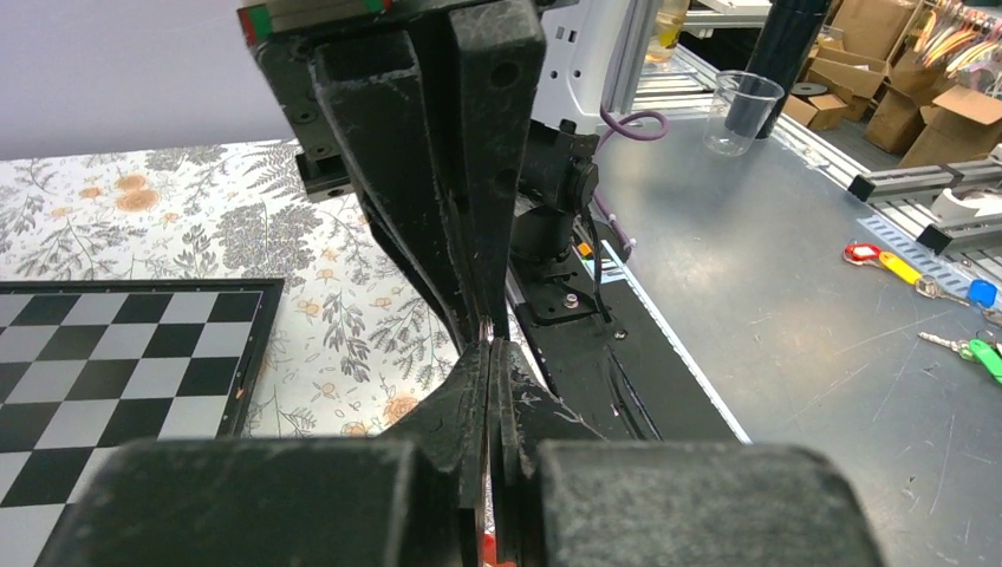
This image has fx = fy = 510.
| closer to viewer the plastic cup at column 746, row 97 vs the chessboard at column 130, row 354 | The chessboard |
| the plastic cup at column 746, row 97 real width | 7 cm |
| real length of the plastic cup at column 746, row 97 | 11 cm |
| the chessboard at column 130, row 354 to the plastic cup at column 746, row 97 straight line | 73 cm |
